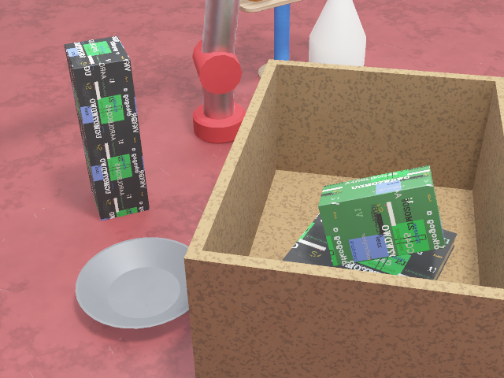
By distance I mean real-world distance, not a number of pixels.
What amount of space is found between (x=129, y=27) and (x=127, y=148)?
64.0 centimetres

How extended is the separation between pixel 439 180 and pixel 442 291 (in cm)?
41.8

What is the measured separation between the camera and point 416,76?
0.882m

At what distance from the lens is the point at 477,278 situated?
0.822 meters

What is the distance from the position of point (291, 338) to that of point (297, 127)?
0.391m

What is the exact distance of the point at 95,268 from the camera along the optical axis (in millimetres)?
825

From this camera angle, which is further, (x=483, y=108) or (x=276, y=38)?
(x=276, y=38)

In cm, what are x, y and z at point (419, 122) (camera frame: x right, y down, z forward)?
(22.0, -8.7, 91.8)

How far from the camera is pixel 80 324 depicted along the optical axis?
2.550ft

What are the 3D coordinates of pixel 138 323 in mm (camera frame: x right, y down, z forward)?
(-123, 146, 758)

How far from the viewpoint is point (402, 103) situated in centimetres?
90.7

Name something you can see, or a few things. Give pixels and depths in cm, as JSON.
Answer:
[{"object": "plate", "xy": [135, 283], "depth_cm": 82.2}]

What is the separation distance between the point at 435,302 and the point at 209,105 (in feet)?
1.860

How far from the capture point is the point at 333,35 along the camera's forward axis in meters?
0.905

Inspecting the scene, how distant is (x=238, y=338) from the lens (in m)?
0.655

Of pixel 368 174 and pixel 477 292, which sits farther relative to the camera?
pixel 368 174

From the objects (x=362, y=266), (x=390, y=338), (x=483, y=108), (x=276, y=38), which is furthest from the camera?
(x=276, y=38)

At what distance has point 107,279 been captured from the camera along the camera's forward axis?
824 millimetres
